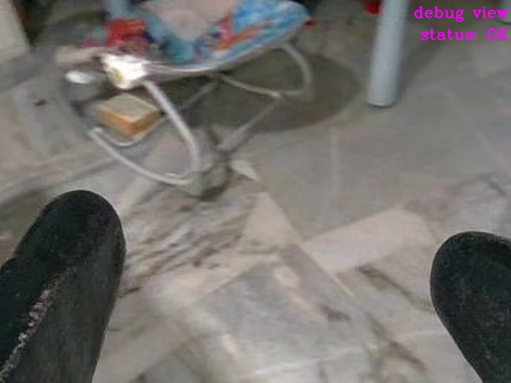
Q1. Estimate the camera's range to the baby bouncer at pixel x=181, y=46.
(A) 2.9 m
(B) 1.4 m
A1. (B) 1.4 m

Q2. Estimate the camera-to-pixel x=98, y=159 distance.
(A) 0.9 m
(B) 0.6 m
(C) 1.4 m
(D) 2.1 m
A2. (C) 1.4 m

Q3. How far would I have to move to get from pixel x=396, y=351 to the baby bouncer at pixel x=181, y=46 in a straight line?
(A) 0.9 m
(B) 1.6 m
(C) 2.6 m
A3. (A) 0.9 m

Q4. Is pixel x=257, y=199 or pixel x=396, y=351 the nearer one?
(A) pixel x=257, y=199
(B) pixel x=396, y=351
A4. (B) pixel x=396, y=351

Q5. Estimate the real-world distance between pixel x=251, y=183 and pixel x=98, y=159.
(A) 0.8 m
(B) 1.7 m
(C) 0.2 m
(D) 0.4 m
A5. (D) 0.4 m

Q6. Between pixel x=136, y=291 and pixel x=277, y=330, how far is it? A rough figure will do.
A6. 0.3 m

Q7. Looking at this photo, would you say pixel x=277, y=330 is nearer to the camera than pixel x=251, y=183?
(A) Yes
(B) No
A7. (A) Yes

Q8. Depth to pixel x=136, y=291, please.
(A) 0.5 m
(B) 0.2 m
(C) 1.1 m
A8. (C) 1.1 m

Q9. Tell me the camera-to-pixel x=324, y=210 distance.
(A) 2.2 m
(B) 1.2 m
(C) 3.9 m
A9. (B) 1.2 m

